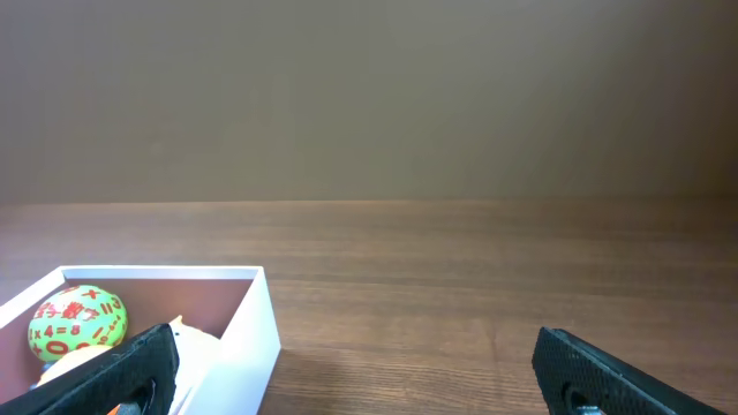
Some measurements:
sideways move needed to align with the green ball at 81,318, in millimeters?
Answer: left by 220 millimeters
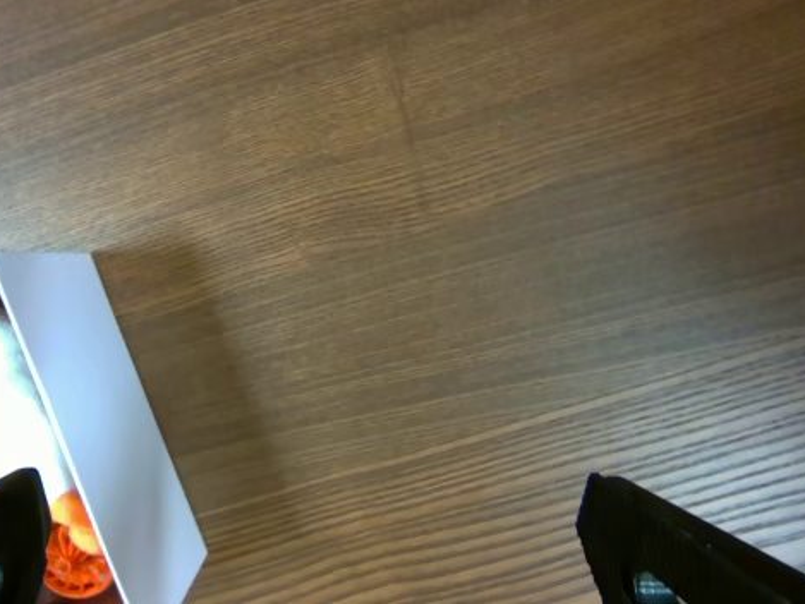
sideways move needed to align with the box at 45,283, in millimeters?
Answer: left by 136 millimeters
